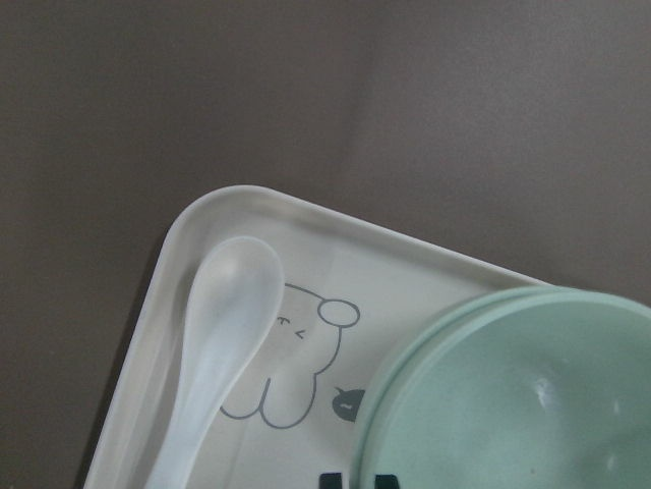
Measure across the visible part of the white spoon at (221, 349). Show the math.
True size: about 9.5 cm
Opposite edges: (192, 469), (249, 238)
Size in pixels = sqrt((249 - 192)^2 + (469 - 238)^2) = 238 px
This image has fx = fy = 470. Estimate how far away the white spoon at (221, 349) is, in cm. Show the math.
Distance = focal length * true size / size in pixels = 470 * 9.5 / 238 = 18.8 cm
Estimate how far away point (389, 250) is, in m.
0.21
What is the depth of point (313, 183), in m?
0.21
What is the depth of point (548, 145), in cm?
22.8
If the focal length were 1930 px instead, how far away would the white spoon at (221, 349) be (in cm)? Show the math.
Distance = focal length * true size / size in pixels = 1930 * 9.5 / 238 = 77.0 cm
